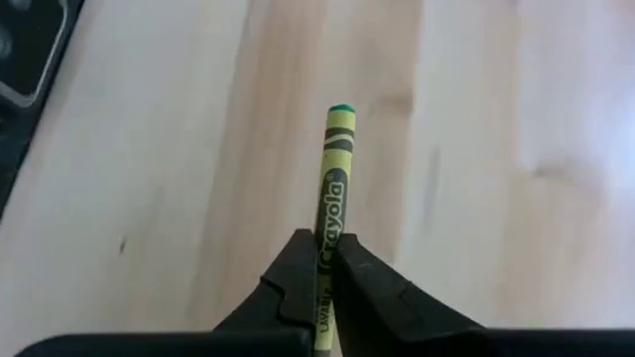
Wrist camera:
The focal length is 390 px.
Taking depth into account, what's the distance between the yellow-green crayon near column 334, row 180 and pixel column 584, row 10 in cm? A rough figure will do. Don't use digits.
Seventeen centimetres.
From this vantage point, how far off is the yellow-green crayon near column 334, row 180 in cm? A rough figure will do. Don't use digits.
Ten centimetres.
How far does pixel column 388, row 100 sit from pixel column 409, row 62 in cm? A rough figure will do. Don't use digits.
Two centimetres.
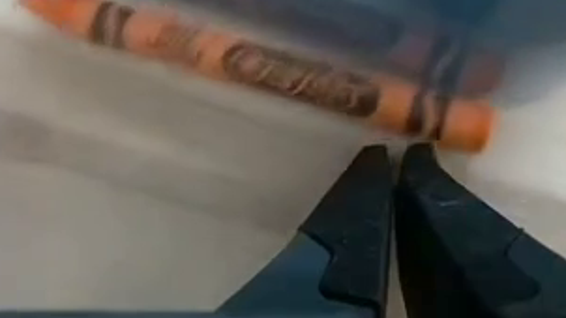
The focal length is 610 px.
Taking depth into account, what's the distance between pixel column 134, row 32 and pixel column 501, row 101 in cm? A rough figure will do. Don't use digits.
Seven centimetres.
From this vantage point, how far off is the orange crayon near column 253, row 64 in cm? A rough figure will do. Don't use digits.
Eleven centimetres.
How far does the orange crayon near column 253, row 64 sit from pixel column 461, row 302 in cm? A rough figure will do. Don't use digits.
Six centimetres.
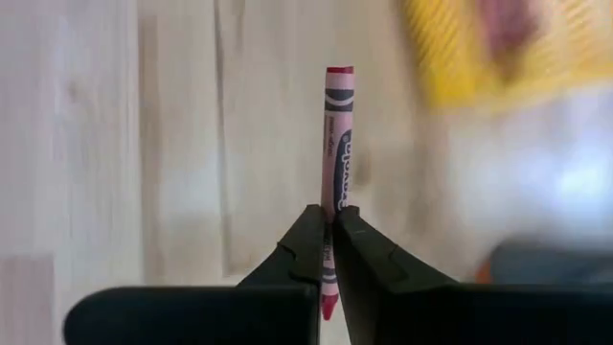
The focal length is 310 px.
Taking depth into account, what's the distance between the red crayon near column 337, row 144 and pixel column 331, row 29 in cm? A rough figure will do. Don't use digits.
Thirteen centimetres.
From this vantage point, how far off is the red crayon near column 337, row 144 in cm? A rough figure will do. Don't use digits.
Nine centimetres.
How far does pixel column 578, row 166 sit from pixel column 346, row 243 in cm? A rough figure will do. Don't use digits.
Twenty-two centimetres.
